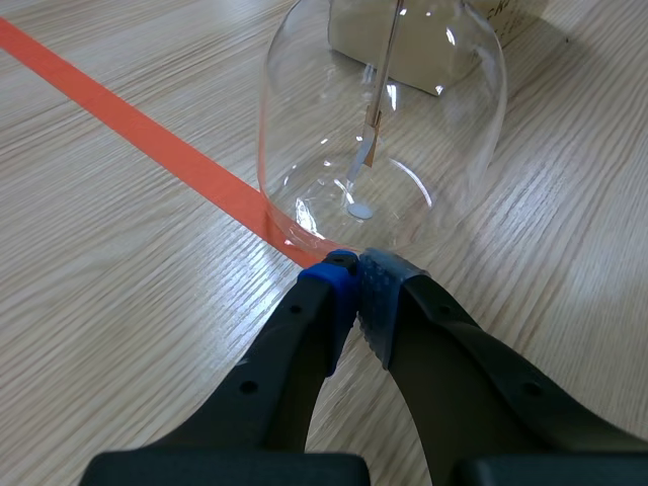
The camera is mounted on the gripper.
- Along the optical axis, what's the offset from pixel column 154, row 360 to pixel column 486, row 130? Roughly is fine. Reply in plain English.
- That's about 9 centimetres.
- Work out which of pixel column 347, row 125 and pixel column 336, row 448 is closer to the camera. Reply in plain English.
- Closer: pixel column 336, row 448
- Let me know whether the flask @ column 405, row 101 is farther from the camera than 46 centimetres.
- No
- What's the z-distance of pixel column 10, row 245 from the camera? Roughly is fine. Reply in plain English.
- Roughly 17 centimetres from the viewpoint.
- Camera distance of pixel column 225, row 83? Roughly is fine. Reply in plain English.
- 25 centimetres from the camera.
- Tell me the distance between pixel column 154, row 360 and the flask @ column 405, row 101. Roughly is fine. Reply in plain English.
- It's about 20 centimetres.
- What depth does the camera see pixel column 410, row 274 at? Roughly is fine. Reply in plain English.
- 10 centimetres or so.
